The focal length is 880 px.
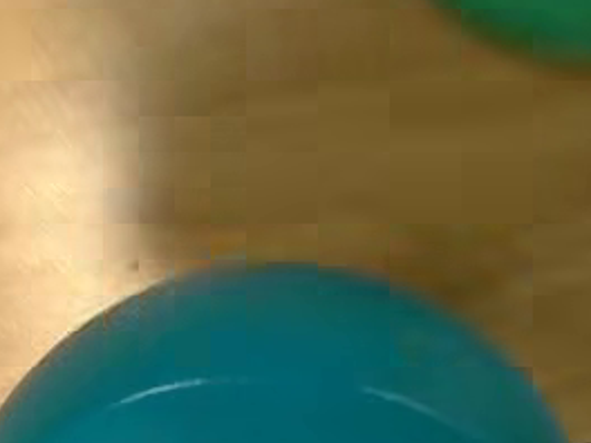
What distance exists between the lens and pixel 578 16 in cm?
10.7

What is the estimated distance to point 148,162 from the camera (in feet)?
0.435

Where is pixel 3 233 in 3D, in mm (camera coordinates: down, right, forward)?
(2, -46, 137)

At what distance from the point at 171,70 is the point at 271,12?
17 millimetres

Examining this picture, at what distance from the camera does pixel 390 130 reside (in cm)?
13.1

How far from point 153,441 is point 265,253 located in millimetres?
65

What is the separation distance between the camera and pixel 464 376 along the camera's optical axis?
0.078m

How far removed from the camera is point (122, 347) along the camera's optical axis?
7.7 cm

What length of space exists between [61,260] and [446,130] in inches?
2.48

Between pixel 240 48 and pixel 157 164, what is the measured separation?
2.2 cm

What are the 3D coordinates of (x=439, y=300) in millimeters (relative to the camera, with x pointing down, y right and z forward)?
(12, 22, 139)

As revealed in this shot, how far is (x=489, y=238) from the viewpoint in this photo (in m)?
0.136

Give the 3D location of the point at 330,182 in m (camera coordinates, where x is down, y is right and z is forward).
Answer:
(-0.006, 0.005, 0.133)

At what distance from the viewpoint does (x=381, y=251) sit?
137mm

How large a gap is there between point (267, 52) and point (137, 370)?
0.066 m

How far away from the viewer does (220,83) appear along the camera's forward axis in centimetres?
12.9

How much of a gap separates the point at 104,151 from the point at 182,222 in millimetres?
16

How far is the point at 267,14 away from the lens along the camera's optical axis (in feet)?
0.412
